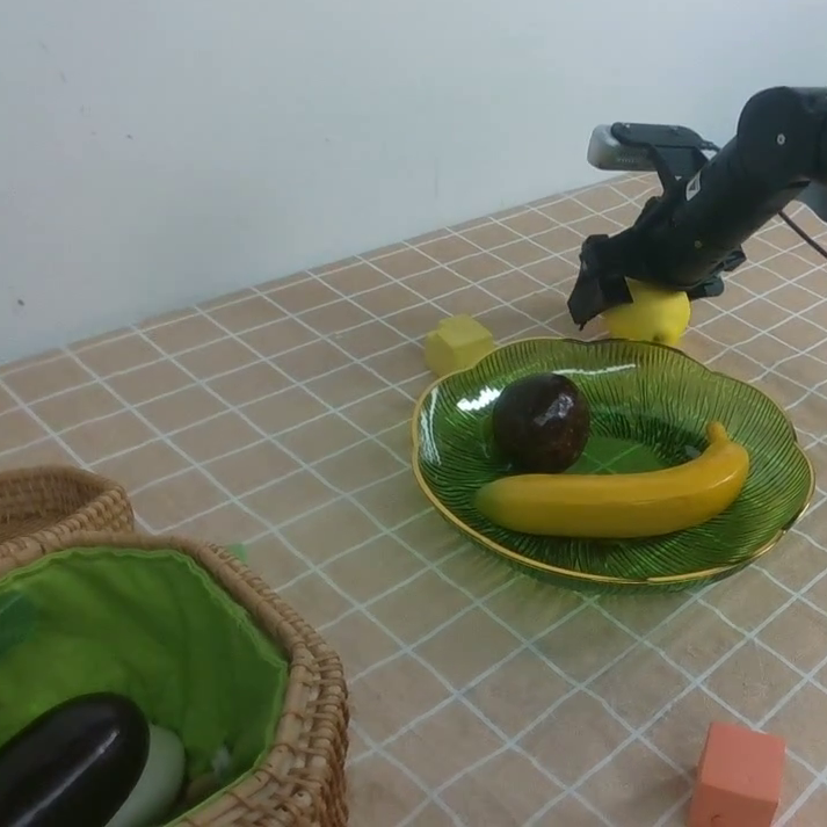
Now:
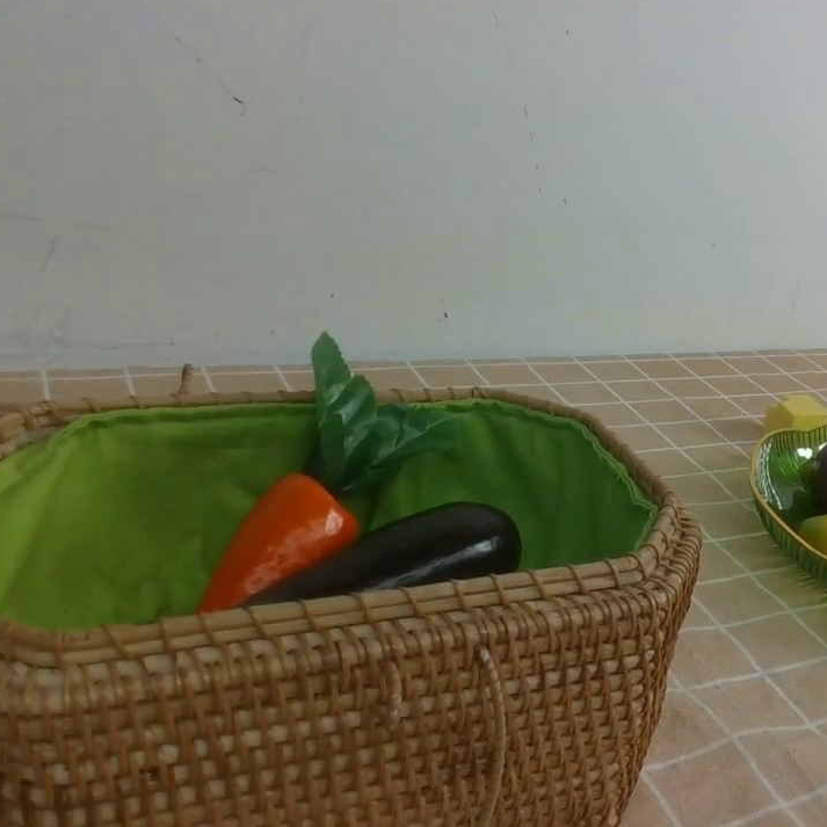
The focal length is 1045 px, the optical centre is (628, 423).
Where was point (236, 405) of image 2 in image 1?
out of view
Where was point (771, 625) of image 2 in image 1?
[460, 628]
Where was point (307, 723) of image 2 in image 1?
out of view
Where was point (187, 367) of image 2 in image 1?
out of view
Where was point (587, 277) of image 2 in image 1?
[187, 218]
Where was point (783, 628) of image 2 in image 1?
[472, 625]
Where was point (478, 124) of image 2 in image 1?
out of view
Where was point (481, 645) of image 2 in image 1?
out of view
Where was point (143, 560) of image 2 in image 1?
out of view
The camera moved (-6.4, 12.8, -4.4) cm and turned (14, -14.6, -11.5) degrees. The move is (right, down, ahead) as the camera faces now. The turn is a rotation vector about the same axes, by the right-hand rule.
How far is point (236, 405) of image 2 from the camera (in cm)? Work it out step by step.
Match in image 1: out of view, so can't triangulate
Depth by eye ≈ 42.4 cm
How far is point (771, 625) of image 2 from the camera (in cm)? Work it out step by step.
Match in image 1: (460, 628)
Lens distortion: small
With the camera's turn undone = (460, 628) rotated by (-14, 14.6, 11.5) degrees = (658, 893)
Shift in y = 893 − 625 = 268 px
Pixels from centre = 893 − 423 = 470 px
Depth = (focal length × move down − pixels from centre × move ahead) ÷ shift = (1045 × 12.8 − 470 × (-4.4)) ÷ 268 = (13376 − (-2068)) ÷ 268 = 15444 ÷ 268 = 57.6 cm
